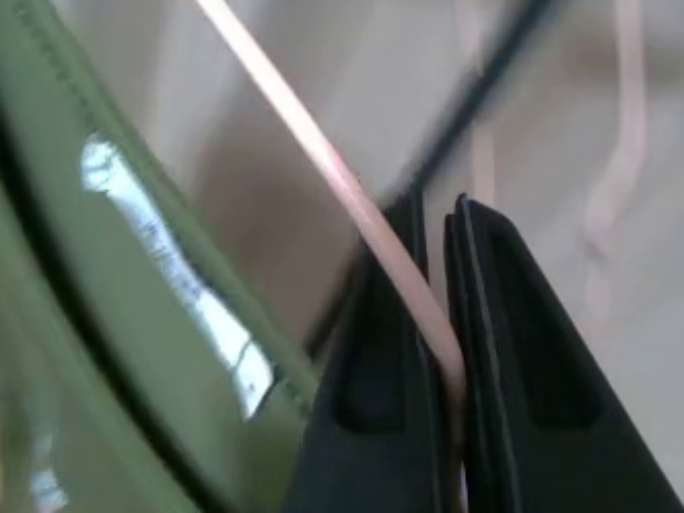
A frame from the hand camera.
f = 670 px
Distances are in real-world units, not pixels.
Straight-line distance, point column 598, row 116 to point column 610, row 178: 8.8 cm.
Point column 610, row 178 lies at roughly 74.2 cm from the camera.
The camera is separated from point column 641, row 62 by 63.1 cm.
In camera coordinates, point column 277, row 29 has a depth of 66.3 cm.
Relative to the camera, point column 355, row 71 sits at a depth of 67.9 cm.
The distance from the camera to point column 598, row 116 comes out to 68.6 cm.
